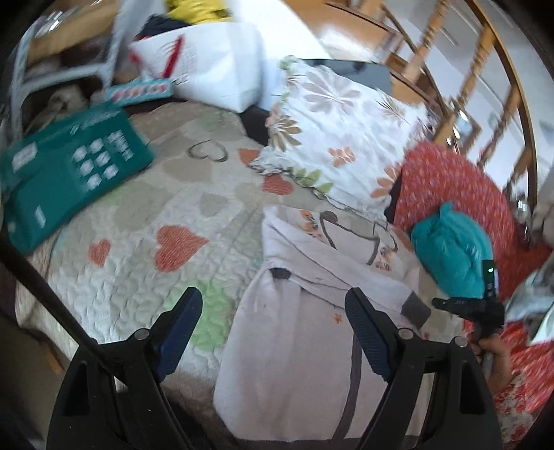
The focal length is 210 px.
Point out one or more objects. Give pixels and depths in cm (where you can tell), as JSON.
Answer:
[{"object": "pale pink small garment", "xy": [305, 346], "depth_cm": 27.8}, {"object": "green box", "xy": [69, 172]}, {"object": "white bag", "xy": [215, 69], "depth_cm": 47.2}, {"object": "heart-patterned quilt", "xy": [139, 242], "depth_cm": 27.6}, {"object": "floral pillow", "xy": [339, 138], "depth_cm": 52.0}]

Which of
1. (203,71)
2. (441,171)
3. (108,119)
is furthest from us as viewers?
(441,171)

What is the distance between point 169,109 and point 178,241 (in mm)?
421

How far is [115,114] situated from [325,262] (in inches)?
21.59

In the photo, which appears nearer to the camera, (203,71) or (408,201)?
(203,71)

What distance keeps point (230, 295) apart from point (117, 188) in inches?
11.22

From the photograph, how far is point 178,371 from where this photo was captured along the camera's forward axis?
195mm

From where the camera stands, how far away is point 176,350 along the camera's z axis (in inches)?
2.74

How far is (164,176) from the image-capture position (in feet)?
1.265

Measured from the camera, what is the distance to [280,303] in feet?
1.040

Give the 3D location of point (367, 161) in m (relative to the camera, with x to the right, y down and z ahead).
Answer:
(0.255, -0.193, 0.520)

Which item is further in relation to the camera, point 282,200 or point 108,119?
point 282,200

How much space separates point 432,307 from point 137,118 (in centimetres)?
93.4

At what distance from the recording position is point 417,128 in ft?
1.569

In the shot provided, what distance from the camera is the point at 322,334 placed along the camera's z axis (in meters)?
0.302

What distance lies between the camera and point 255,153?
591 mm

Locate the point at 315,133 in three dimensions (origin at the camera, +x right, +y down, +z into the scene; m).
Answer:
(0.115, -0.270, 0.531)

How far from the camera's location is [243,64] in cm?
51.6
